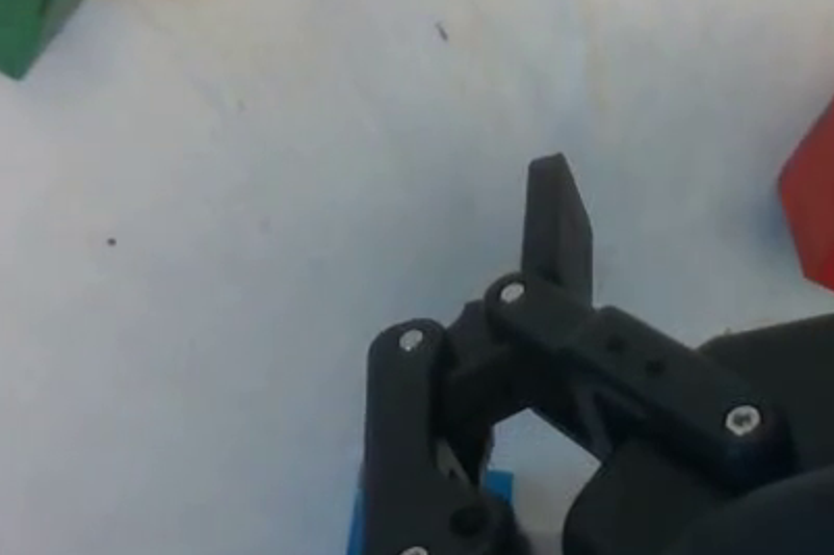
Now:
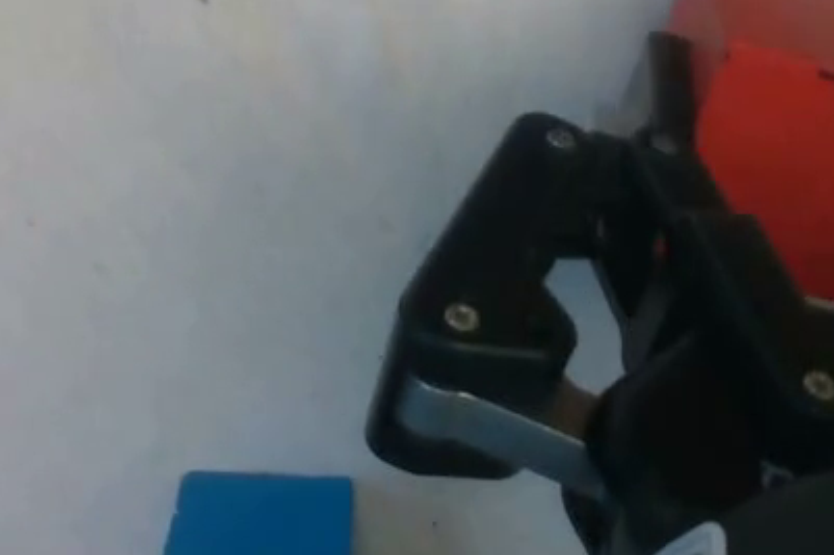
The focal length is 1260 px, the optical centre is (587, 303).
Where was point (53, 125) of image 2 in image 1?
[294, 137]
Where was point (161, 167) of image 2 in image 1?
[382, 179]
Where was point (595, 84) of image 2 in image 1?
[775, 126]
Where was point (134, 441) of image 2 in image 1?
[319, 424]
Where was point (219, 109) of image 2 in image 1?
[440, 130]
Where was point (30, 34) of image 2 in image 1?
[287, 56]
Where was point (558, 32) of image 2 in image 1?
[748, 78]
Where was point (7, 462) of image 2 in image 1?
[204, 436]
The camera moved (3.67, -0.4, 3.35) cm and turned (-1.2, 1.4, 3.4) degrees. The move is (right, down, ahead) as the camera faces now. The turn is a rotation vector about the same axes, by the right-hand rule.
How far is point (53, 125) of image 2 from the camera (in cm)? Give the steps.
In image 1: (294, 137)
Lens distortion: small
Corrected for the turn = (294, 137) rotated by (1.2, -1.4, -3.4) degrees = (250, 128)
Disparity in x = 250 - 53 = 197 px
Pixels from centre = 250 - 587 = -337 px
Depth = (focal length · move right - pixels from centre · move ahead) / disparity = (1260 · 3.67 - (-337) · 3.35) / 197 = (4624.2 - (-1128.95)) / 197 = 5753.15 / 197 = 29.2 cm
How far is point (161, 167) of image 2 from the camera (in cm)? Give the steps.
In image 1: (382, 179)
Lens distortion: small
Corrected for the turn = (382, 179) rotated by (1.2, -1.4, -3.4) degrees = (342, 165)
Disparity in x = 342 - 161 = 181 px
Pixels from centre = 342 - 587 = -245 px
Depth = (focal length · move right - pixels from centre · move ahead) / disparity = (1260 · 3.67 - (-245) · 3.35) / 181 = (4624.2 - (-820.75)) / 181 = 5444.95 / 181 = 30.1 cm
